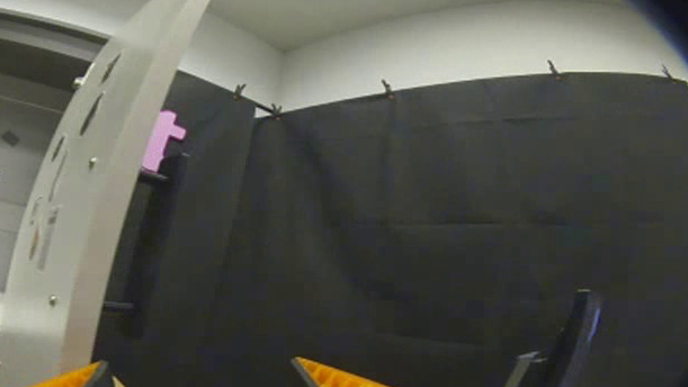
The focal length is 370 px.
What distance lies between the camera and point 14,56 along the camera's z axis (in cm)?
41.2

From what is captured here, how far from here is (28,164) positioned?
1.736ft

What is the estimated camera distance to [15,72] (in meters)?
0.474

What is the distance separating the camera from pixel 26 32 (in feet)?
1.232

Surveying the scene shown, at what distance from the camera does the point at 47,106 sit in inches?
22.52

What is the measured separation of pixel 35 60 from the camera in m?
0.440
